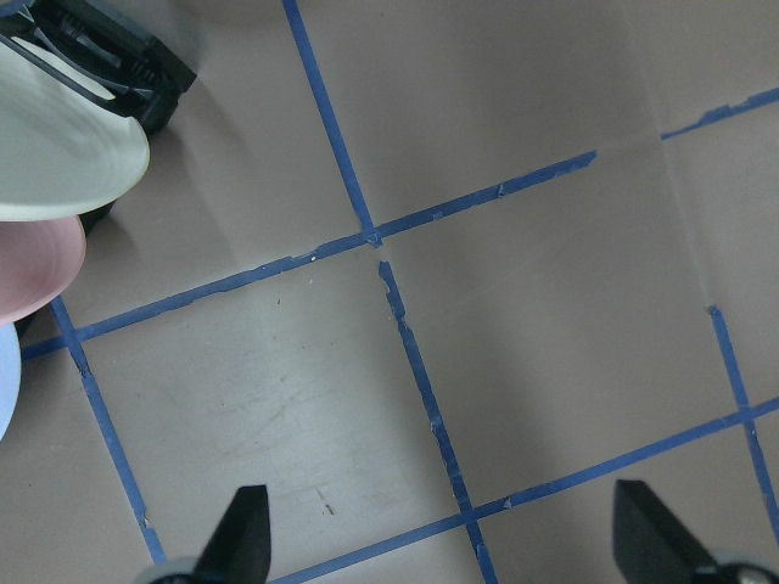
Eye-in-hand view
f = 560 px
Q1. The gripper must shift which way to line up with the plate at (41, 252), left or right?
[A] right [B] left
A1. [B] left

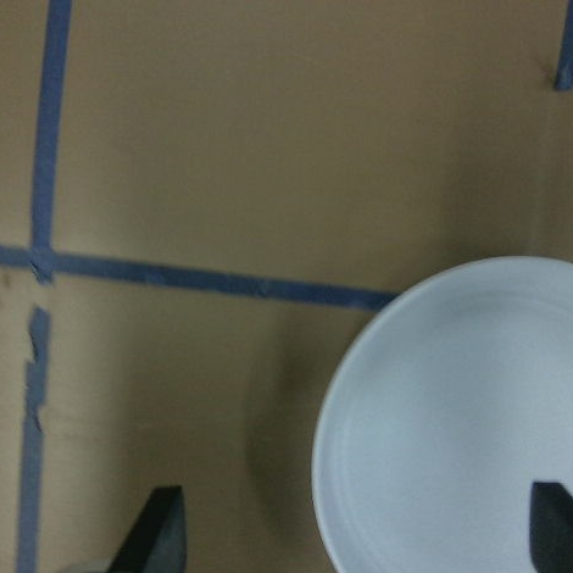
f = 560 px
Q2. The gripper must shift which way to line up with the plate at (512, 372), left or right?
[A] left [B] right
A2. [B] right

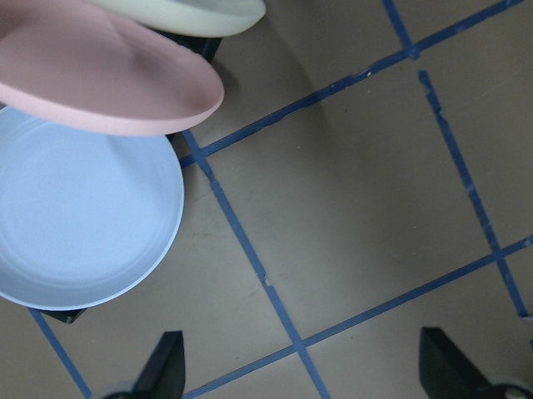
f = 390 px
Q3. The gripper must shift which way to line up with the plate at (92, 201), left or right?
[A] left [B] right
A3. [A] left

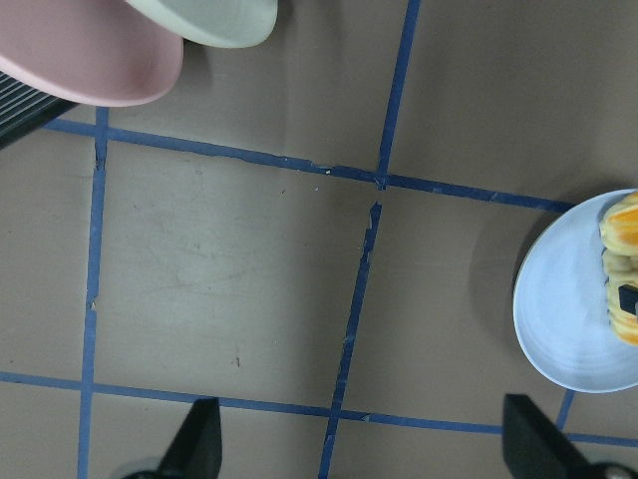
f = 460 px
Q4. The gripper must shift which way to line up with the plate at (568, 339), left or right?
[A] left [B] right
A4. [B] right

